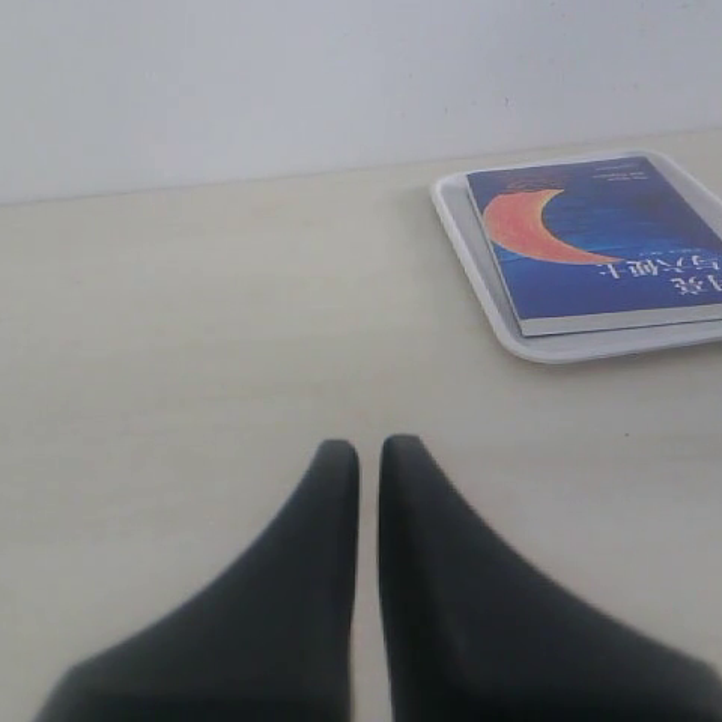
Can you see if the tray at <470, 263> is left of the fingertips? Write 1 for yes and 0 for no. 0
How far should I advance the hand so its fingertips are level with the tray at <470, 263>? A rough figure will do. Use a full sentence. Depth-wise, along the approach, the tray at <470, 263> lies in front of the fingers by 0.38 m.
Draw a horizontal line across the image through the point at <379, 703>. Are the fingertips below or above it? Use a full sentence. In the image, the fingertips are above the point at <379, 703>.
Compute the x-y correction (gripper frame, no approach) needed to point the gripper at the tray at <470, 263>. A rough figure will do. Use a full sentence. To line the gripper up with the tray at <470, 263> in its own frame, it should move 0.07 m to the right and 0.06 m down.
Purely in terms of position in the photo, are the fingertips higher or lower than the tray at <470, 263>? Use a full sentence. The fingertips are lower in the photo.
